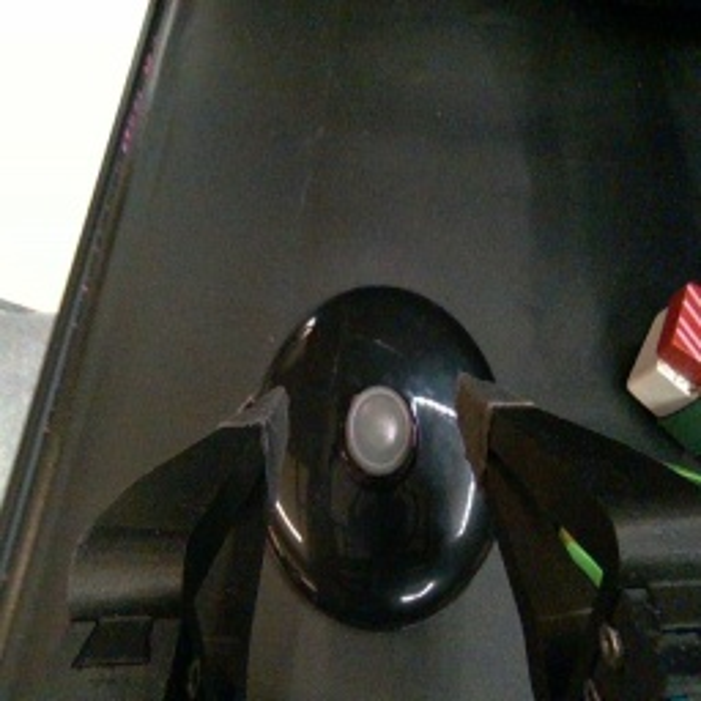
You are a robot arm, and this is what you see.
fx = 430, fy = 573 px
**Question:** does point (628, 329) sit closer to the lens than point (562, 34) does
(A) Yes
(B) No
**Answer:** A

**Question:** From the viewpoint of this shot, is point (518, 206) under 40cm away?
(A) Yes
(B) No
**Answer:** A

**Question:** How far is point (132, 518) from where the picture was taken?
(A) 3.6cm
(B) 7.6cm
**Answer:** B

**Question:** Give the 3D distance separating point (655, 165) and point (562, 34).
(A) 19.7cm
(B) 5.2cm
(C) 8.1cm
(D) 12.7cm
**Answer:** C

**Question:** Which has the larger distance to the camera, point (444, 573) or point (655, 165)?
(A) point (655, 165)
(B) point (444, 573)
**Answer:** A

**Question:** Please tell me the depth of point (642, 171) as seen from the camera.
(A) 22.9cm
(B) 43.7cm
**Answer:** A

